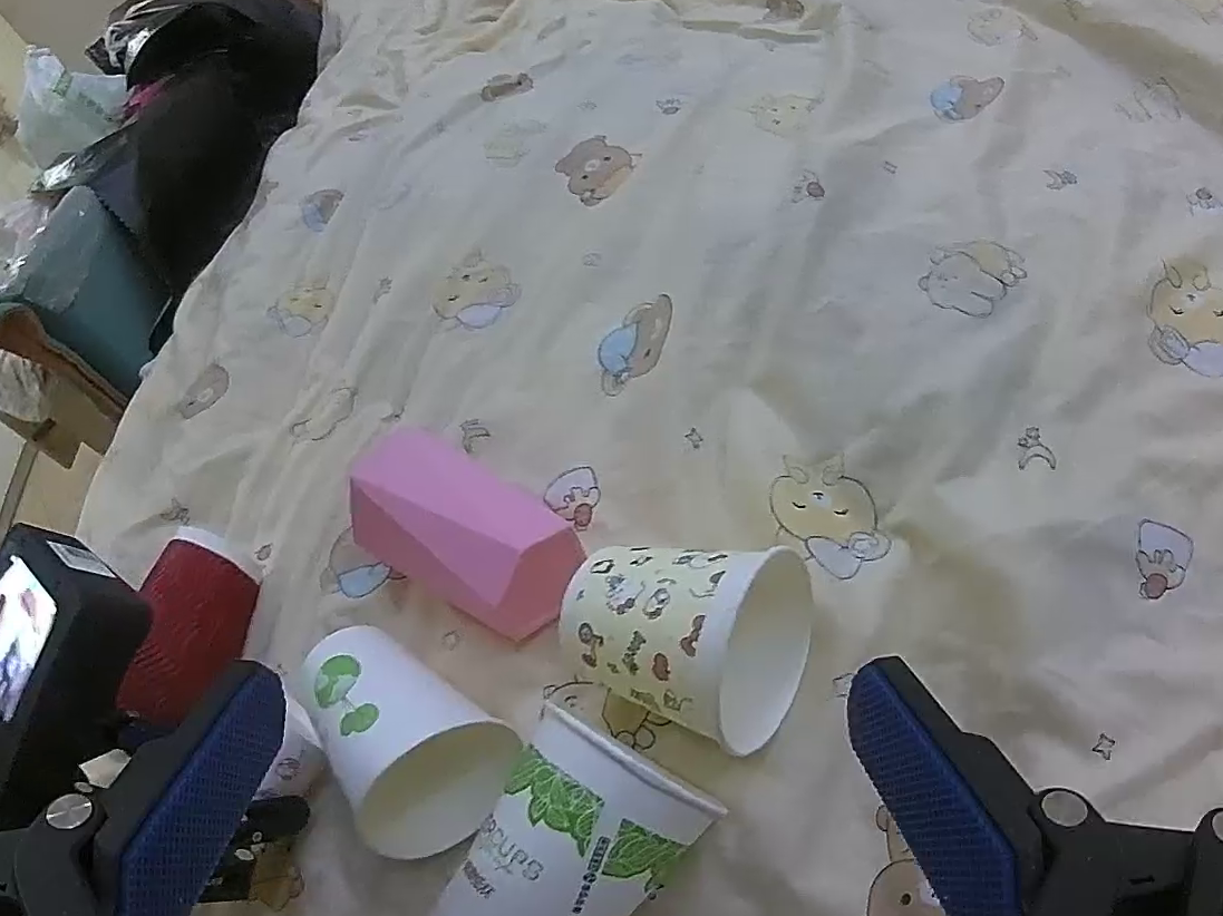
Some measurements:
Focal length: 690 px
[request] What's the z-distance of the bear-print bedspread at <1005, 204> from the camera? Report lengths in meters. Roughly is fine.
[reply] ~0.27 metres
[request] What's the actual width across the yellow patterned cup at <701, 636>? Report lengths in meters. Roughly is fine.
[reply] ~0.06 metres
[request] Find the distance between the red cup at <200, 592> and the camera. Report lengths in meters. Roughly is fine.
[reply] ~0.32 metres
[request] Which is closest to the camera between the yellow patterned cup at <701, 636> and the pink box at <428, 510>?
[reply] The yellow patterned cup
